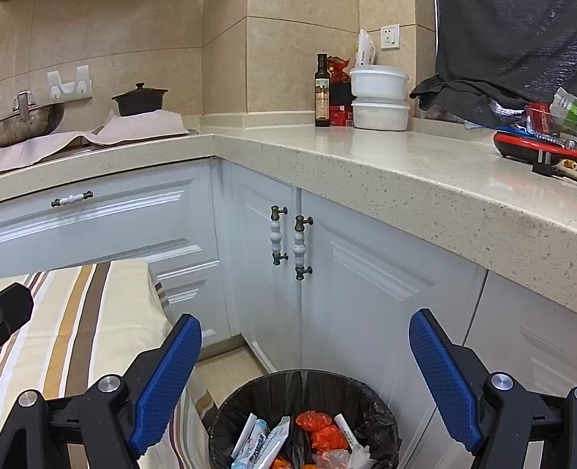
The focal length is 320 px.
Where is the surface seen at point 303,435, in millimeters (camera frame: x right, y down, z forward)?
(22, 338, 459)

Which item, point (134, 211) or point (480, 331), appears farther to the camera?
point (134, 211)

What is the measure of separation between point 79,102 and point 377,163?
124.5 centimetres

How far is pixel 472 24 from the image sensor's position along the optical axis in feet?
2.258

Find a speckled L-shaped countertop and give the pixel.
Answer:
(403,167)

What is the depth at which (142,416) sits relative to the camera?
0.222 feet

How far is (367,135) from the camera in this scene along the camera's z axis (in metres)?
0.686

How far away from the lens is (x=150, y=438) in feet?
0.224

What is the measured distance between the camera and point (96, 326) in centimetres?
35.1

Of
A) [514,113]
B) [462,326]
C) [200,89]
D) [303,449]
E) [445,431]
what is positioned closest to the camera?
[462,326]

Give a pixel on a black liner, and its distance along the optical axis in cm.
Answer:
(373, 410), 42.1 cm

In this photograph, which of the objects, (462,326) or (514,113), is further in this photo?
(514,113)

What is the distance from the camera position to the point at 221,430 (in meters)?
0.416

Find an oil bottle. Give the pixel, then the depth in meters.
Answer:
(323,91), 0.896 meters

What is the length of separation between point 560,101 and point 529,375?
621 mm

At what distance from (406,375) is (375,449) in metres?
0.128

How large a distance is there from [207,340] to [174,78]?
41.94 inches

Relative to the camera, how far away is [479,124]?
692 mm

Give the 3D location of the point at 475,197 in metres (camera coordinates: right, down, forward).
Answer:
(0.155, -0.031, 0.233)

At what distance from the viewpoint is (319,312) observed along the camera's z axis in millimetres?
568
